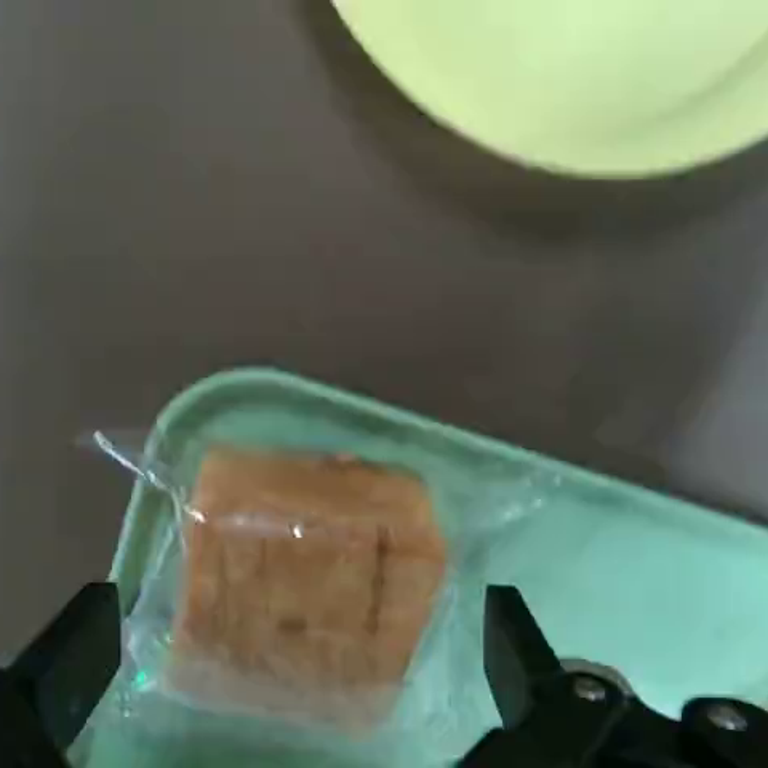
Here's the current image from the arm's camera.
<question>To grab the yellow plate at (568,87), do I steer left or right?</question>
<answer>Hmm, right.</answer>
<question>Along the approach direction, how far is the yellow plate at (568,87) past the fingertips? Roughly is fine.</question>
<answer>Approximately 4 cm.</answer>
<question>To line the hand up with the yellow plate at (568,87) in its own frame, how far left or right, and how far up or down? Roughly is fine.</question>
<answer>It's 7 cm right and 13 cm up in the gripper's frame.</answer>
